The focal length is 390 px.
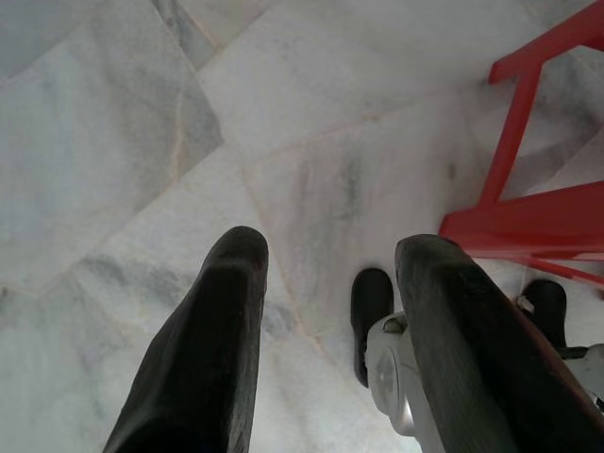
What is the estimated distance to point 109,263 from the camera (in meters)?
0.673

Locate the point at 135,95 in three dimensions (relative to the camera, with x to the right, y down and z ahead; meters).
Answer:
(-0.296, -0.227, 0.667)

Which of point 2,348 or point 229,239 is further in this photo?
point 2,348

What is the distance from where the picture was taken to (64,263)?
2.216ft

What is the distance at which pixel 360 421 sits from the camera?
65.7 centimetres

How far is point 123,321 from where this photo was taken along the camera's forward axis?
0.674 metres

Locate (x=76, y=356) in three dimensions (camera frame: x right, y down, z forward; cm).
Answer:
(-40.7, 23.4, 67.9)

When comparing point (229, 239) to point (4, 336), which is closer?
point (229, 239)

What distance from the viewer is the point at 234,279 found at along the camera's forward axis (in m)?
0.074

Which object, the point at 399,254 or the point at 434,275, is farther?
the point at 399,254

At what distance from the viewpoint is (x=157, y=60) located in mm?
665

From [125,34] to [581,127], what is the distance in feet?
2.652

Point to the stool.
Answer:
(528, 222)

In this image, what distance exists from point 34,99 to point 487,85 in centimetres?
79.2

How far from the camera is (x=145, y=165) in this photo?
668 millimetres

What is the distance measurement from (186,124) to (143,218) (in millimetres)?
181

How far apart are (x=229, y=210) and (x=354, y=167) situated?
228 millimetres

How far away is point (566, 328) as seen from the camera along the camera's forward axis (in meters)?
0.655
